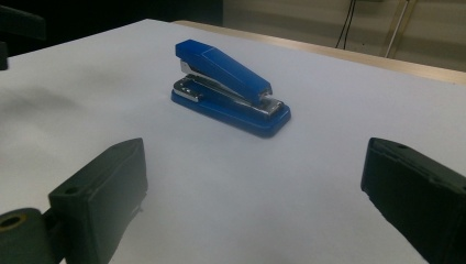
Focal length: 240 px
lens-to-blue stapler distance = 0.244 m.
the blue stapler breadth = 0.058 m.
